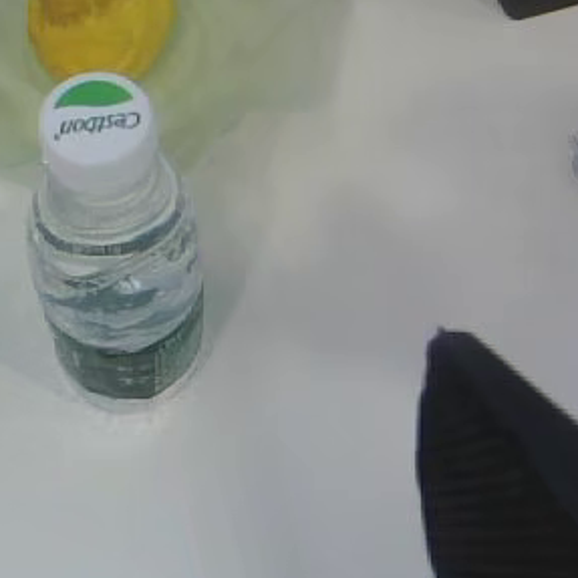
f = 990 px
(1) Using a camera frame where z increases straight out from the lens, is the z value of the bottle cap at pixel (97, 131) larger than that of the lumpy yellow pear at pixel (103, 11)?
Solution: No
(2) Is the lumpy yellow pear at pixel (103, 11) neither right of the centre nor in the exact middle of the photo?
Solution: Yes
